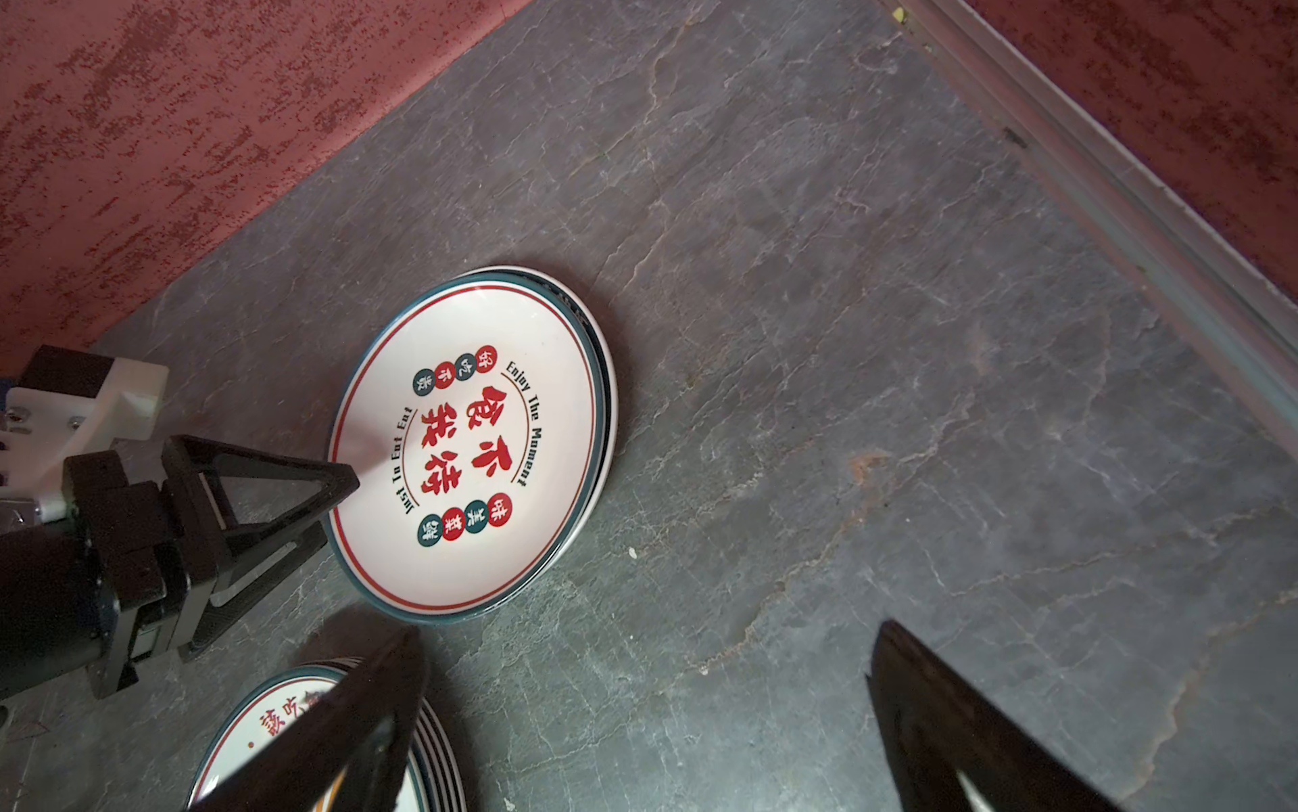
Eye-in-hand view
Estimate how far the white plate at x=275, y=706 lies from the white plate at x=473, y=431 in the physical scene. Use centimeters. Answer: 18.3 centimeters
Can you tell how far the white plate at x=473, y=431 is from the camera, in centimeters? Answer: 29.4 centimeters
